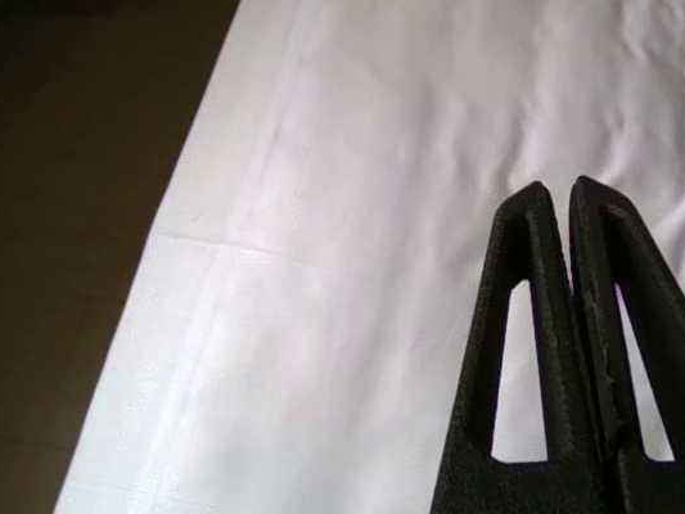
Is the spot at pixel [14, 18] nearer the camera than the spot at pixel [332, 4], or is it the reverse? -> That would be the spot at pixel [332, 4].
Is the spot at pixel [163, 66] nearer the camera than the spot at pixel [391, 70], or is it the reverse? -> That would be the spot at pixel [391, 70].
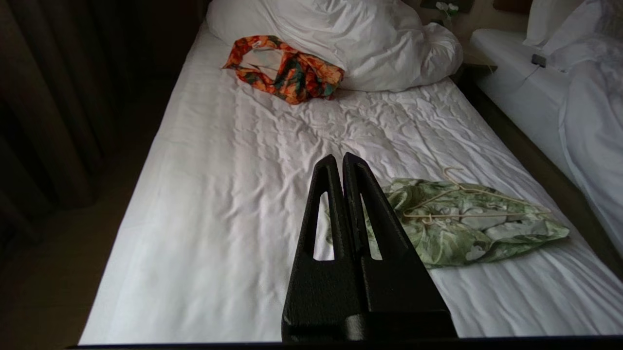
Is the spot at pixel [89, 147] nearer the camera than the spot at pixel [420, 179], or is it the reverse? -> That would be the spot at pixel [420, 179].
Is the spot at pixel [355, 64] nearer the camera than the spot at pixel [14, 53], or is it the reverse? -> That would be the spot at pixel [14, 53].
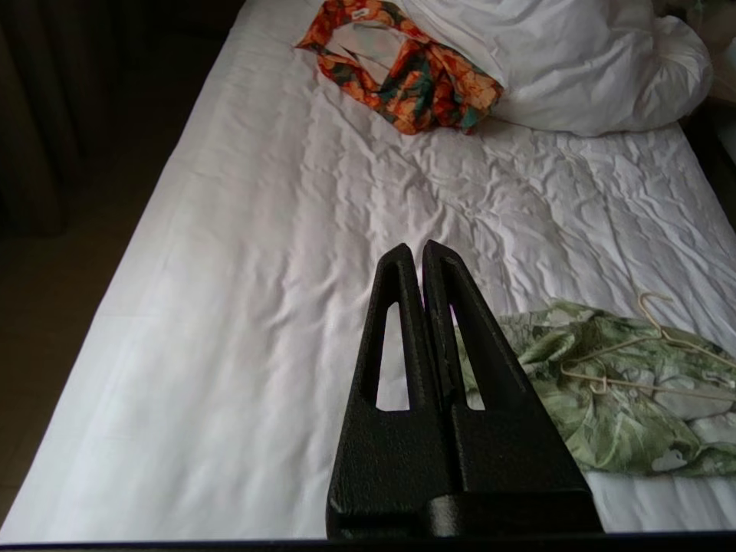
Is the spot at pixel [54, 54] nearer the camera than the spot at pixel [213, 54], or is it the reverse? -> That would be the spot at pixel [54, 54].
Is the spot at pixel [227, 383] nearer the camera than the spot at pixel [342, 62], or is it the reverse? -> That would be the spot at pixel [227, 383].
